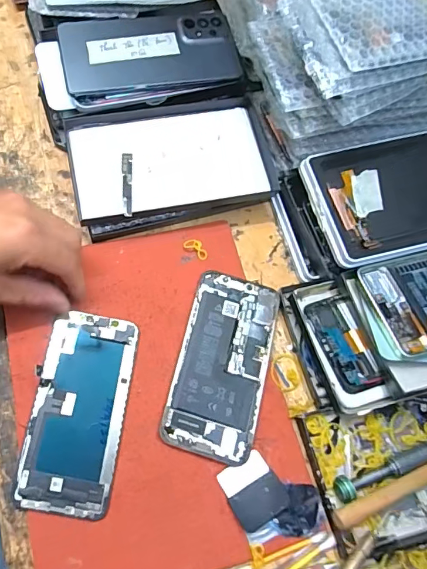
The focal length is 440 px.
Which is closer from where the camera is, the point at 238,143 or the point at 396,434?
the point at 396,434

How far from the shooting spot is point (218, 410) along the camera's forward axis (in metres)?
0.342

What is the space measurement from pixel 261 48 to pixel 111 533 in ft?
1.215

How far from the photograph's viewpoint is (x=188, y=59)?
1.244ft

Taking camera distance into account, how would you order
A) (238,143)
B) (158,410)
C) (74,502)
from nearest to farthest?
(74,502), (158,410), (238,143)

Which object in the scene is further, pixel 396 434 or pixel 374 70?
pixel 396 434

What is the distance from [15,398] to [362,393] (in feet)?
0.837

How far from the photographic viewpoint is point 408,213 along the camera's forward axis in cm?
37.4

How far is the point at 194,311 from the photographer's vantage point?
1.194 feet

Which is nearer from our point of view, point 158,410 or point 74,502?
point 74,502

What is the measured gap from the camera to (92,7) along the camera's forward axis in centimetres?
39.8

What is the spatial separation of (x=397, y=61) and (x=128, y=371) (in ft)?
0.955

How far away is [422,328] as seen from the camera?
13.55 inches

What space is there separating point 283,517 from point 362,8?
1.179 feet

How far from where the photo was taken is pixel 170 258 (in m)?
0.376

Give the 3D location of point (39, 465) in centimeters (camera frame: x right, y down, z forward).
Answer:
(-12.2, 12.5, 30.3)

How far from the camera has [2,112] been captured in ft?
1.268

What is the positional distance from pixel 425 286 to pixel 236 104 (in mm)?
217

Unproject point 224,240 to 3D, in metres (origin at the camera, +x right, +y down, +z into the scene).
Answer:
(0.007, -0.039, 0.388)

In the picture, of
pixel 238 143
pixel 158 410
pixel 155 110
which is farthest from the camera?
pixel 238 143

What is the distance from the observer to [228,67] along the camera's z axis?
0.385m

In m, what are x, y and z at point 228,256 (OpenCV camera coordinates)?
(0.010, -0.026, 0.384)

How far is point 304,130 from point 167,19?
0.538 feet
